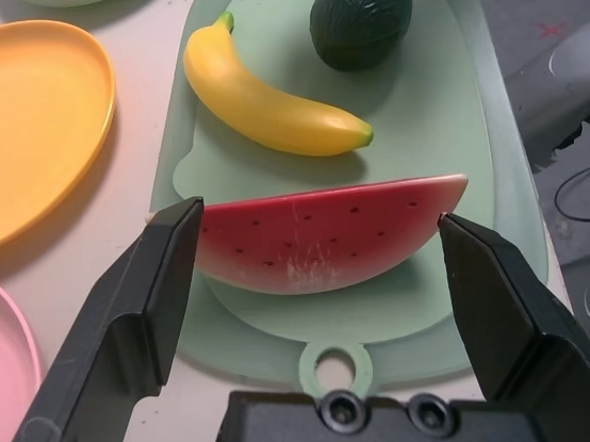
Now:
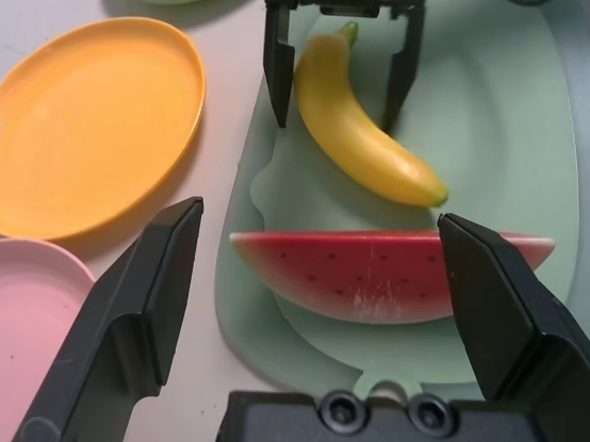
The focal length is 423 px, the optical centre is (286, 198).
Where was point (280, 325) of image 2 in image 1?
[217, 312]
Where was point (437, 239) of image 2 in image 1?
[357, 189]
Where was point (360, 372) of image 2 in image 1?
[304, 344]
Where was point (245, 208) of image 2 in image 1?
[169, 197]
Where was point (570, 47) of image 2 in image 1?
[465, 13]
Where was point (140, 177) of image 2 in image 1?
[52, 184]
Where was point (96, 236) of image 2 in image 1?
[8, 253]
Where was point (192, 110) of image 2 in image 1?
[103, 108]
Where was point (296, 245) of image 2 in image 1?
[217, 216]
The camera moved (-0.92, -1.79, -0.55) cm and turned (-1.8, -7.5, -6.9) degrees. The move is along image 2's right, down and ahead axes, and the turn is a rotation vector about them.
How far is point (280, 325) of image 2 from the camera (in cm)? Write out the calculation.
In image 1: (217, 312)
Lens distortion: small
Corrected for the turn = (217, 312) rotated by (1.8, 7.5, 6.9) degrees = (261, 291)
Disparity in y = 291 - 325 = -34 px
Pixels from centre = 291 - 198 = 93 px
Depth = (focal length * move down - pixels from centre * move ahead) / disparity = (423 * (-1.79) - 93 * (-0.55)) / (-34) = (-757.17 - (-51.15)) / (-34) = -706.02 / (-34) = 20.8 cm
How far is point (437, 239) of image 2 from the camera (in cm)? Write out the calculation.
In image 1: (357, 189)
Lens distortion: small
Corrected for the turn = (357, 189) rotated by (1.8, 7.5, 6.9) degrees = (417, 187)
Disparity in y = 187 - 239 = -52 px
Pixels from centre = 187 - 198 = -11 px
Depth = (focal length * move down - pixels from centre * move ahead) / disparity = (423 * (-1.79) - (-11) * (-0.55)) / (-52) = (-757.17 - 6.05) / (-52) = -763.22 / (-52) = 14.7 cm
